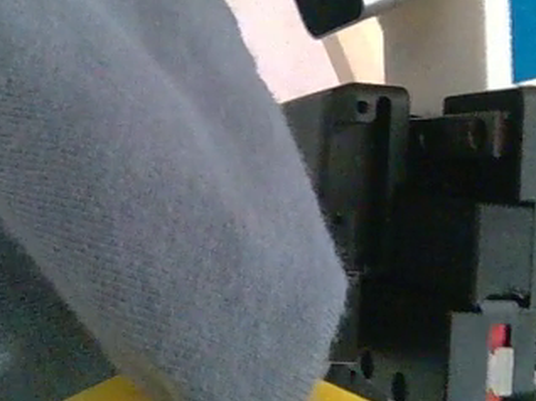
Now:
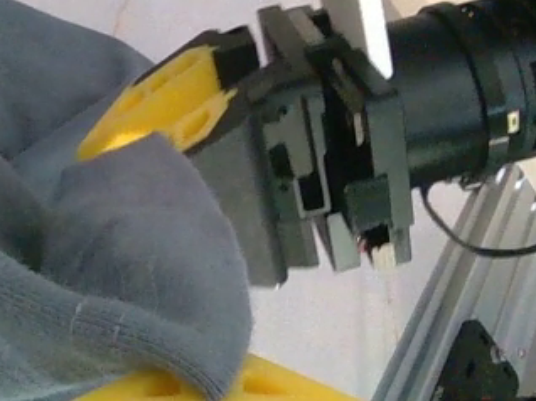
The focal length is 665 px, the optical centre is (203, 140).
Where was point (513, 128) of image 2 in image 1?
moved
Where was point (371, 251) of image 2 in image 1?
moved
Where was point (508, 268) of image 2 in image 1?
hidden
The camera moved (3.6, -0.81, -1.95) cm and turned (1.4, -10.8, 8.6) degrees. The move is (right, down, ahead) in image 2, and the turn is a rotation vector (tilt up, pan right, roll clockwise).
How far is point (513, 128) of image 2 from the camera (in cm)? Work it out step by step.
In image 1: it moved, so can't triangulate
Depth by eye ≈ 20.2 cm
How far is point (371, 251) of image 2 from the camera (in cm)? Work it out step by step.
In image 1: it moved, so can't triangulate
Depth by eye ≈ 19.7 cm
